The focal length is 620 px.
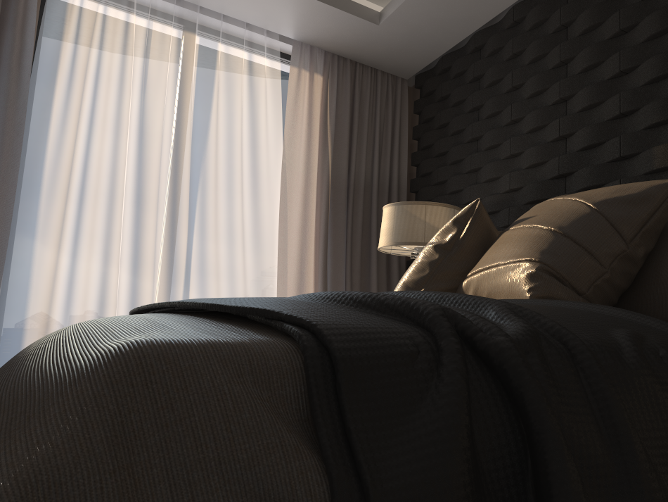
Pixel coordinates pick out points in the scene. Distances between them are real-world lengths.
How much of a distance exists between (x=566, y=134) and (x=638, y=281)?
1.57m

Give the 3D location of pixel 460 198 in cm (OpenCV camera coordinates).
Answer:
(80, -34, 388)

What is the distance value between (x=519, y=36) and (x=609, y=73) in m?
0.81

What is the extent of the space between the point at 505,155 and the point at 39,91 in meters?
2.52

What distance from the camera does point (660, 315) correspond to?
1492 millimetres

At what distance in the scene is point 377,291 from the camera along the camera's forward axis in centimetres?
423

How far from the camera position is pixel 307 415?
1.73 ft

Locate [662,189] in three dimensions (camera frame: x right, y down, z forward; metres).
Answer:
(0.84, -0.16, 1.49)

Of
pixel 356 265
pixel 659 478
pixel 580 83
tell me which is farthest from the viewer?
pixel 356 265

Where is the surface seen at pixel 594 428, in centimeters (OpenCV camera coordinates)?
(26, 18, 59)

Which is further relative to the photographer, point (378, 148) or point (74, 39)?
point (378, 148)

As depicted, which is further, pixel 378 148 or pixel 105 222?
pixel 378 148

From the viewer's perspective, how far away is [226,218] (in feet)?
12.9

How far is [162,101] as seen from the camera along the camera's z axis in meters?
3.74

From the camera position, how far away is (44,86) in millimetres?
3465

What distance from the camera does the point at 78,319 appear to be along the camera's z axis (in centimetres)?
345

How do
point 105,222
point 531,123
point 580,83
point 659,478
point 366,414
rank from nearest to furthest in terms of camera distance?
1. point 366,414
2. point 659,478
3. point 580,83
4. point 531,123
5. point 105,222

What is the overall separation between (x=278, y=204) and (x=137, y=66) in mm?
1151

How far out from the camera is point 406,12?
12.2 ft

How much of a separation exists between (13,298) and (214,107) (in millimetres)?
1531

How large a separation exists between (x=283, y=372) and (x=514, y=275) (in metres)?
1.13

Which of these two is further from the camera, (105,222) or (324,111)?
(324,111)

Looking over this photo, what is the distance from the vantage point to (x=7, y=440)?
451mm
